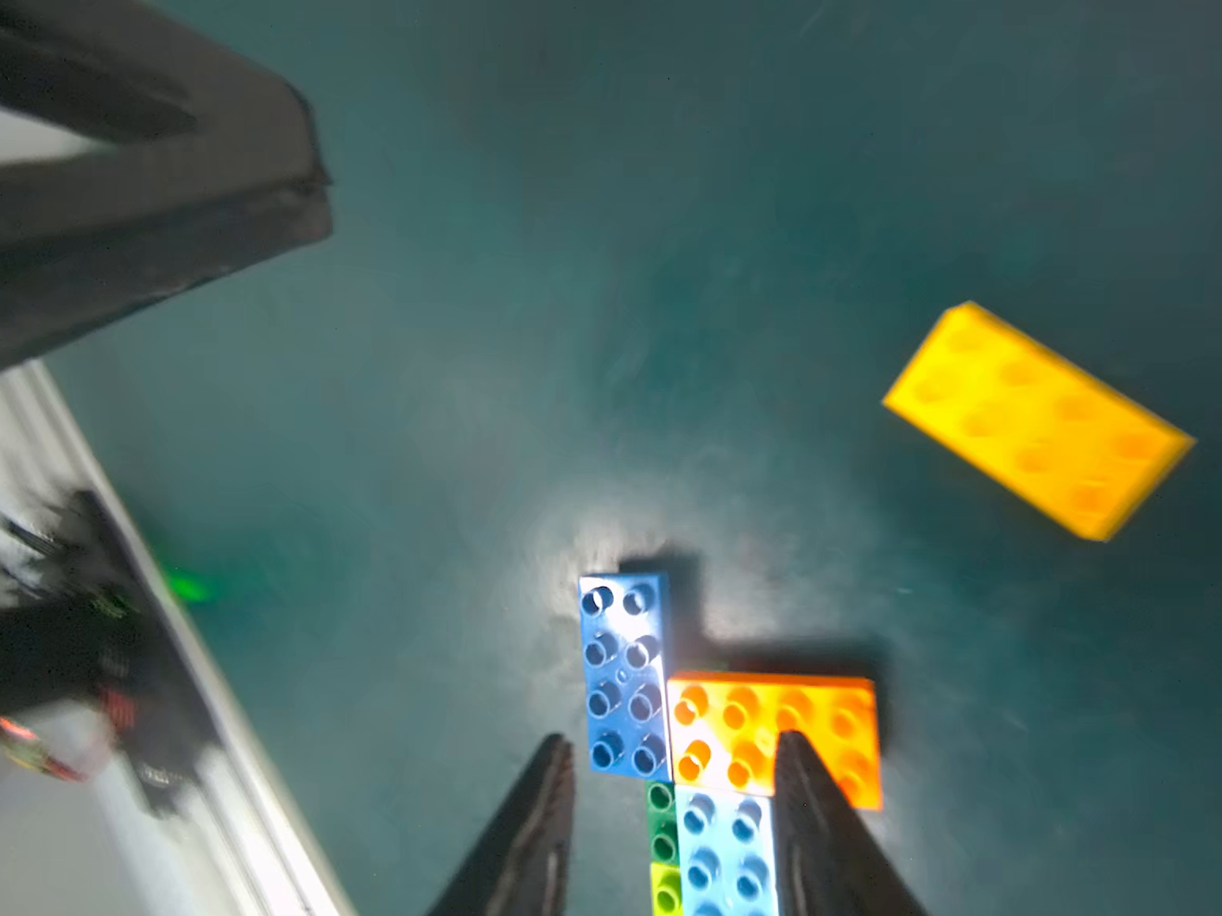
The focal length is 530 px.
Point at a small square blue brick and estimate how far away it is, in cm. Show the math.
Location: (625, 603)
Edges: (585, 678), (664, 677)
Size in pixels = √((664 − 585)² + (678 − 677)²) = 79 px
Actual size ≈ 3.0 cm
Depth = focal length × actual size ÷ size in pixels = 530 × 3.0 ÷ 79 = 20.1 cm
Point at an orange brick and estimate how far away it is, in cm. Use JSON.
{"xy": [730, 715], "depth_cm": 17.2}
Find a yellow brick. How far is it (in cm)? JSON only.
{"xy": [1077, 448], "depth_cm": 14.8}
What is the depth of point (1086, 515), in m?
0.146
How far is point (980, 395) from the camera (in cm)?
15.6
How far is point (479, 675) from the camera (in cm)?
23.4
